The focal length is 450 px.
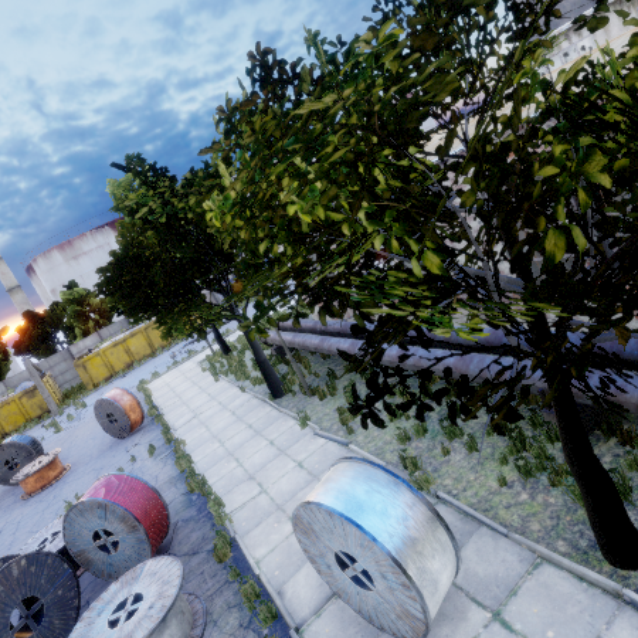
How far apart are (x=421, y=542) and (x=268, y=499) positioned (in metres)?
5.64

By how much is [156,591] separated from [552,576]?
238 inches

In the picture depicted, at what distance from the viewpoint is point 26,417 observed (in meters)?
34.7

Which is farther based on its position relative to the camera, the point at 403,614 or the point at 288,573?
the point at 288,573

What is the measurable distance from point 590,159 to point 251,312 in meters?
33.5

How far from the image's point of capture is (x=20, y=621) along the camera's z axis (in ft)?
28.3

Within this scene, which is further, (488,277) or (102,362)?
(102,362)

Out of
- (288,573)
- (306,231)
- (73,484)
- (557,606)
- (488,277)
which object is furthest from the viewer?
(73,484)

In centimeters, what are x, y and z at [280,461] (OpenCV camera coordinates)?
(-103, 356, 1197)

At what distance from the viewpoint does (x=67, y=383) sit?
42.3 metres

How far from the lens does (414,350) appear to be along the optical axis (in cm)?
1098

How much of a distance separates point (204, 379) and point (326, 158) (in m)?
21.9

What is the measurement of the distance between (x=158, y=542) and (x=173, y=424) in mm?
8837

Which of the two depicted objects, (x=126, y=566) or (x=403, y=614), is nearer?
(x=403, y=614)

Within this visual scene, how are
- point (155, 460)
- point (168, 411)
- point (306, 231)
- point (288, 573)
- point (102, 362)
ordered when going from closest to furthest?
1. point (306, 231)
2. point (288, 573)
3. point (155, 460)
4. point (168, 411)
5. point (102, 362)

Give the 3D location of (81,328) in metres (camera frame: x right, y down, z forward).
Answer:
(-23.55, 0.76, 44.09)

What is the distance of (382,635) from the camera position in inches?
256

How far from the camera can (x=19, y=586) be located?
344 inches

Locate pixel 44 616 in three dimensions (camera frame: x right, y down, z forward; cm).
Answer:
(-523, 557, 899)

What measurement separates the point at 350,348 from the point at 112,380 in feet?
94.2

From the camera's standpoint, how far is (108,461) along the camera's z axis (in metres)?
18.3

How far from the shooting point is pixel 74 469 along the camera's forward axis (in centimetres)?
1936

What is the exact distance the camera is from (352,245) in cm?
317
